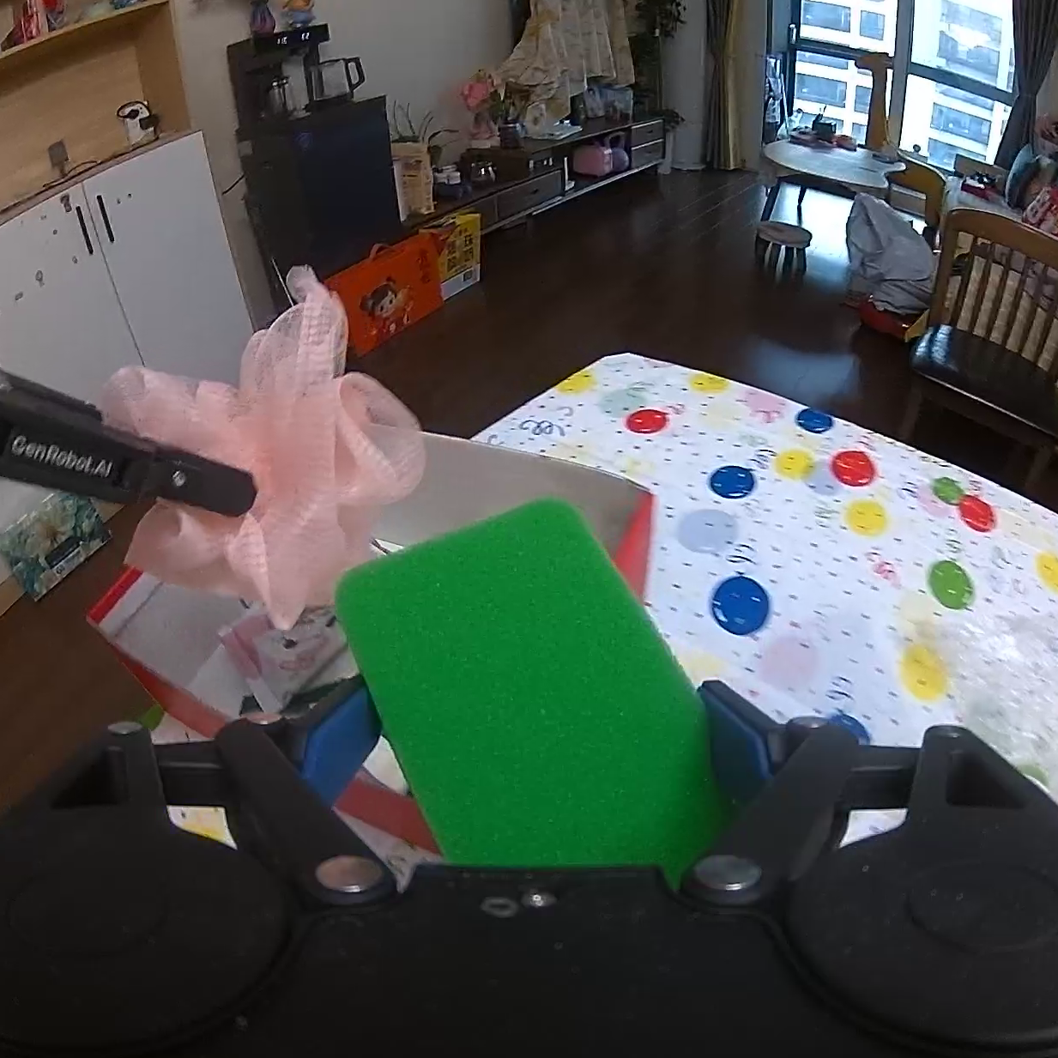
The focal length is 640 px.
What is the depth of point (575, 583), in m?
0.151
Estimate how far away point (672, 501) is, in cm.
51.4
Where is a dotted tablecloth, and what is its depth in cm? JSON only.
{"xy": [830, 557], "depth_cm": 46.2}
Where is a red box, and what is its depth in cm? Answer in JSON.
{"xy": [632, 540], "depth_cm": 33.9}
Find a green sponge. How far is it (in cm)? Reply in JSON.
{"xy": [529, 694], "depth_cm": 13.4}
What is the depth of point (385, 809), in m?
0.277
